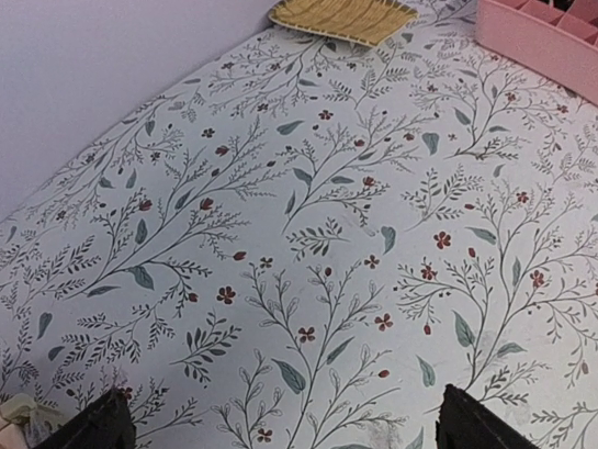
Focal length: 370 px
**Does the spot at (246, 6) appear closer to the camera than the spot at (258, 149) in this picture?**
No.

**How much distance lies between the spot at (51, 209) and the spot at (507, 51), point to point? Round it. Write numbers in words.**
Twenty-six inches.

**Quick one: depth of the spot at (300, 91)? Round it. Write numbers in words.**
Eighteen inches.

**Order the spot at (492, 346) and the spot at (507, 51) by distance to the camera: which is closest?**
The spot at (492, 346).

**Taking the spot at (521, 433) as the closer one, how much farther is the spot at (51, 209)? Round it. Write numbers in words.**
Seven inches.

